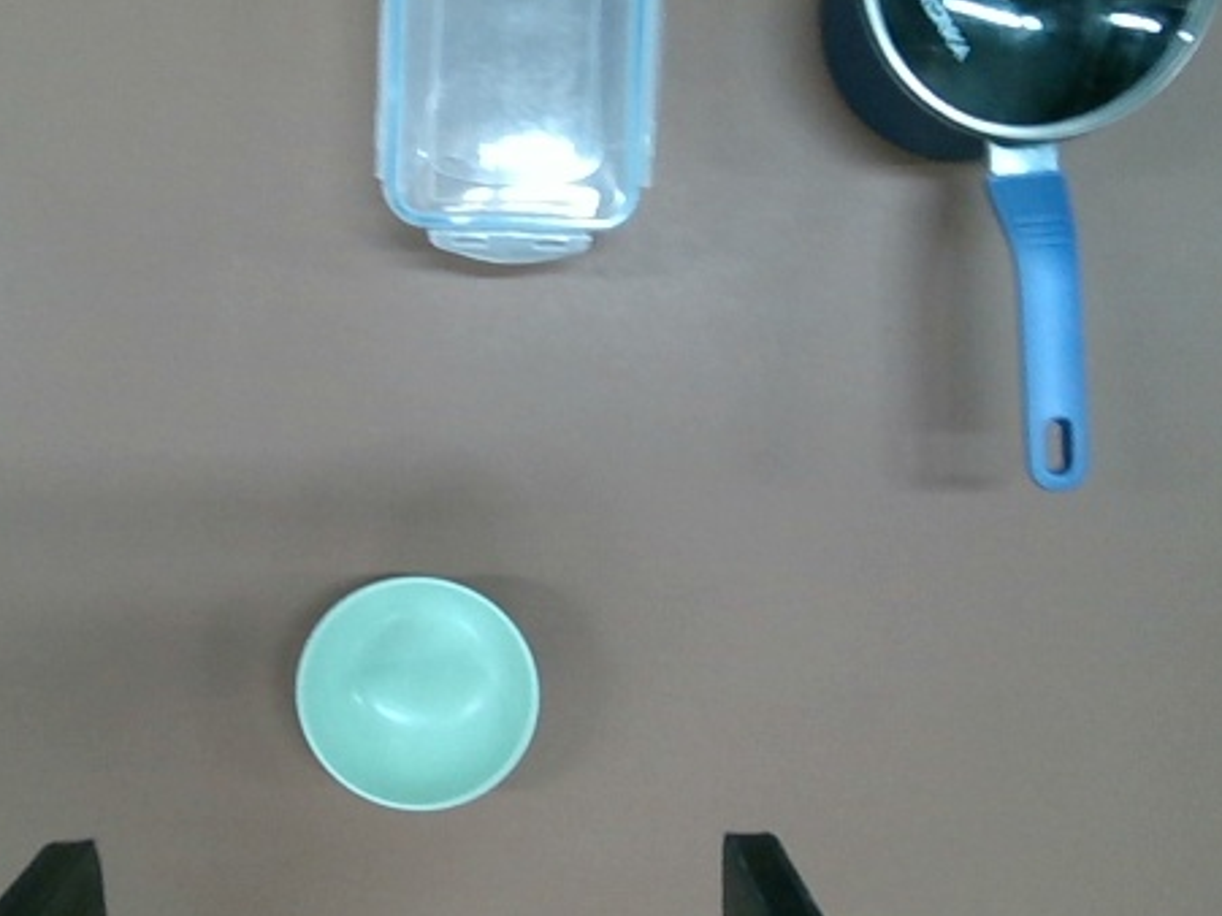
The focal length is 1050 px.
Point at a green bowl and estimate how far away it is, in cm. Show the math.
Position in the image: (413, 673)
Edge pixels: (299, 693), (537, 693)
Size in the image = 537 - 299 = 238 px
Actual size ≈ 13.7 cm
Depth = focal length · actual size / size in the image = 1050 · 13.7 / 238 = 60.4 cm
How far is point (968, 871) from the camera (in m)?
0.65
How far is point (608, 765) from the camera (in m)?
0.64
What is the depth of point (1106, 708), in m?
0.63
